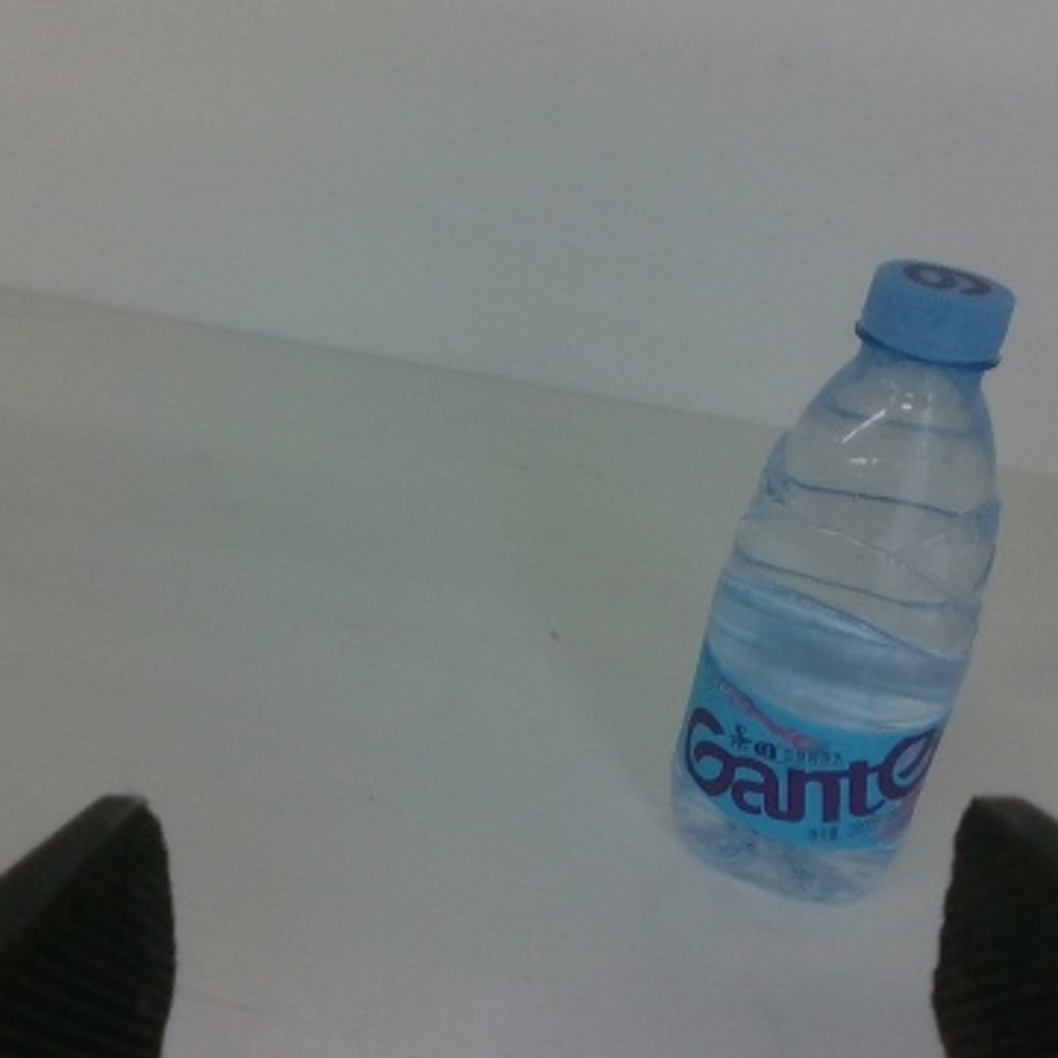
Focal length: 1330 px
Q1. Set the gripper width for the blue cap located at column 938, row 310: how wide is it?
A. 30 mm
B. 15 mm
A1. A

